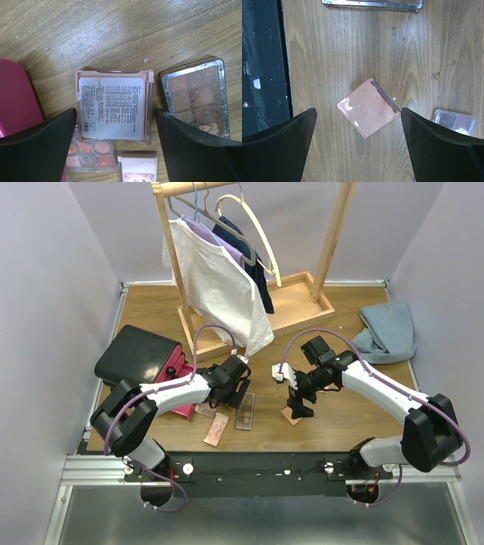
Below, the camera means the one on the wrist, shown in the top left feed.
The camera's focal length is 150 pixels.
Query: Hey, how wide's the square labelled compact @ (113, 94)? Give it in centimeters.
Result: 6.8 cm wide.
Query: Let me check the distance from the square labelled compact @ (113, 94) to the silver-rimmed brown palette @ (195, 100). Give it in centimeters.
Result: Straight line: 7.6 cm.
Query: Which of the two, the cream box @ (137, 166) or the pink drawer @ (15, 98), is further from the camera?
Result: I'd go with the cream box.
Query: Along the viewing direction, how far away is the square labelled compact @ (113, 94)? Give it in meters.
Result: That's 0.130 m.
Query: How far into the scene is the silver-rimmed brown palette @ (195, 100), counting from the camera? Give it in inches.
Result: About 5.4 in.
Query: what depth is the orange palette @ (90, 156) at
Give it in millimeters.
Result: It's roughly 176 mm from the lens.
